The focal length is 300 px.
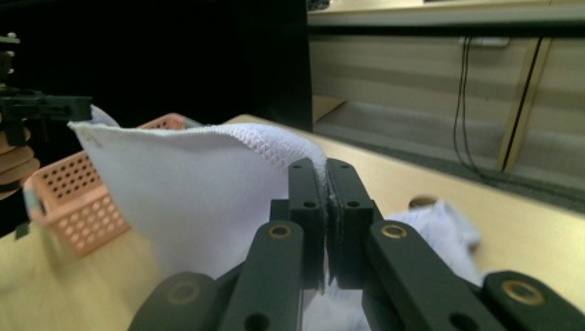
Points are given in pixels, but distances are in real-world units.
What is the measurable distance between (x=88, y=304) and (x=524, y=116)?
1551mm

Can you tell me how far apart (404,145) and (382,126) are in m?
0.282

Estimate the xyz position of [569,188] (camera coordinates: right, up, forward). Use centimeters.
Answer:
(118.5, -9.9, 127.4)

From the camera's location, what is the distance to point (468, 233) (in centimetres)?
37.1

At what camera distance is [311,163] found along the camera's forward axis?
0.391 ft

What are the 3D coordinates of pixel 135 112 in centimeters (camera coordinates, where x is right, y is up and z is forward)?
(-52.2, 17.6, 99.8)

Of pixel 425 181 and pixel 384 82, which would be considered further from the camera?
pixel 384 82

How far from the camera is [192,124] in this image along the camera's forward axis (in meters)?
0.631

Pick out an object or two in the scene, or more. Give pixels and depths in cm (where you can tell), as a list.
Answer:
- basket (76,200)
- cloth (207,207): 17.7 cm

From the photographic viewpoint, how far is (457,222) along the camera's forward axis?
1.241ft

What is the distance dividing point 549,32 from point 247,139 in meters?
1.259

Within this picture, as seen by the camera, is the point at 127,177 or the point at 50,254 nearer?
the point at 127,177

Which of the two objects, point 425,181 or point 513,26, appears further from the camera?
point 513,26

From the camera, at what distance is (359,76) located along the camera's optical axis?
5.390 feet

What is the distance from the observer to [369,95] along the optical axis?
167.1 cm

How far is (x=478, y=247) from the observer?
36.1 cm

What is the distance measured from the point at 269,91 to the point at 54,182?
3.131 feet

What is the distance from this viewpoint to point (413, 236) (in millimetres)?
70
